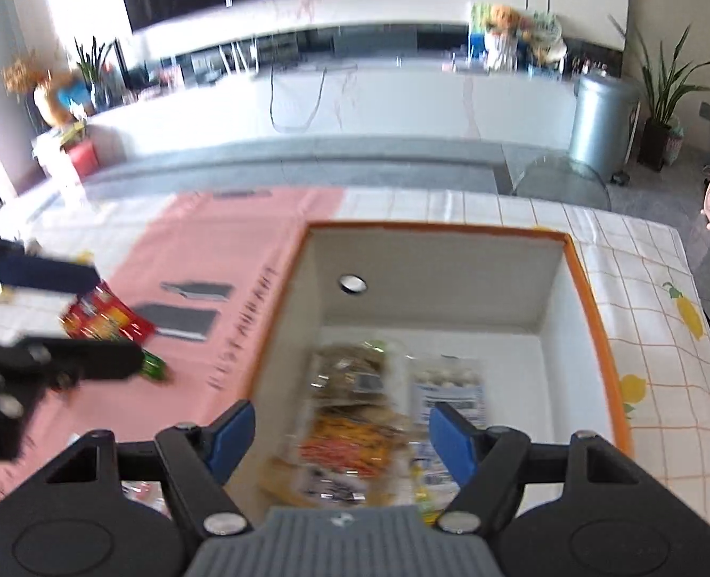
Which sits further from the lens, pixel <547, 160> or the pink cloth located at <222, 254>?
Pixel <547, 160>
Which sits further from the lens, pixel <377, 361> or pixel <419, 112>?
Pixel <419, 112>
Which sits further from the lens, pixel <569, 76> or the orange-rimmed box located at <561, 337>?
Pixel <569, 76>
Which sits further from the lens, pixel <74, 416> or pixel <502, 108>?
Pixel <502, 108>
What distance is there between the orange-rimmed box located at <561, 337> and pixel <377, 361>, in metres?
0.158 meters
I'd like to know the distance between the pink cloth located at <222, 254> and pixel <74, 416>. (Unit: metres)
0.269 meters
What is the distance between the camera and pixel <506, 446>, in metres?
0.083 meters
